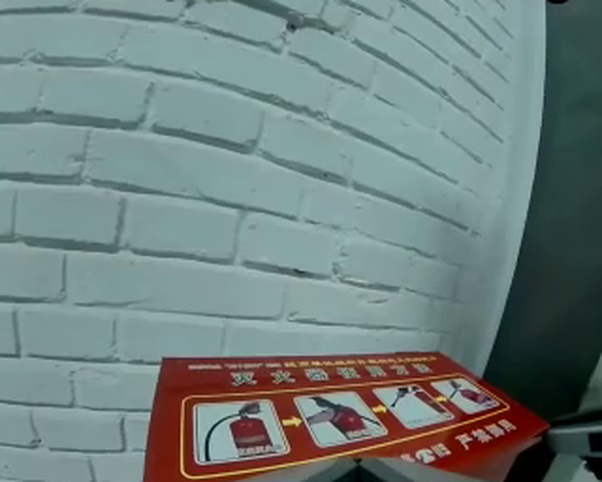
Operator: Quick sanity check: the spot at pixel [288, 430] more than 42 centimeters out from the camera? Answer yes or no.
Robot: No
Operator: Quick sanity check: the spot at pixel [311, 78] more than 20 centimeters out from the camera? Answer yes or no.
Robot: Yes
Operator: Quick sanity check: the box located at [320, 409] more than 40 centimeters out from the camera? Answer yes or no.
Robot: No
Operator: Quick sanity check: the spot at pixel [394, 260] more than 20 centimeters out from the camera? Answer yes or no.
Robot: Yes
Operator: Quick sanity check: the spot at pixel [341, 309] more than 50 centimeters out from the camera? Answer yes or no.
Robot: No
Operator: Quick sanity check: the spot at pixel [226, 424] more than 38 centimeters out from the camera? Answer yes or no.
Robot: No
